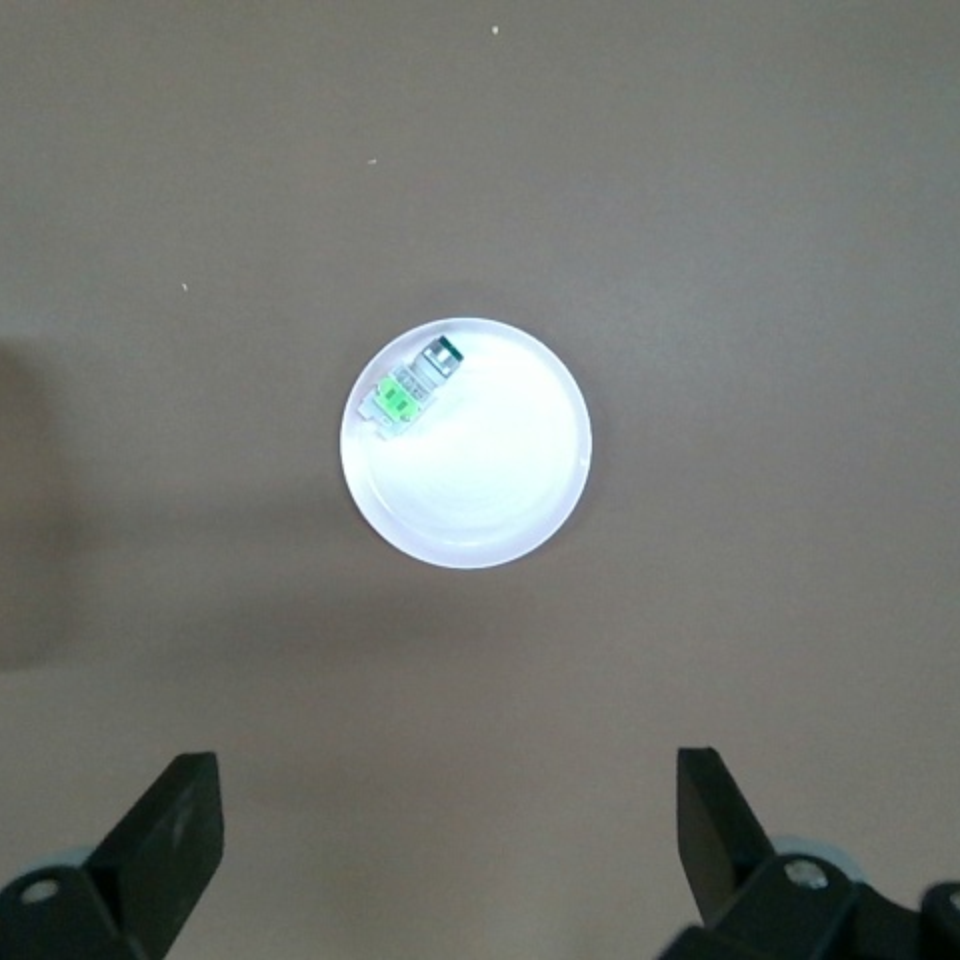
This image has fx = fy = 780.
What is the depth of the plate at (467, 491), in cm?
57.4
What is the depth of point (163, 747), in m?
0.610
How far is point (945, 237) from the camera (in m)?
0.567
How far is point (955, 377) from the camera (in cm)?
57.8
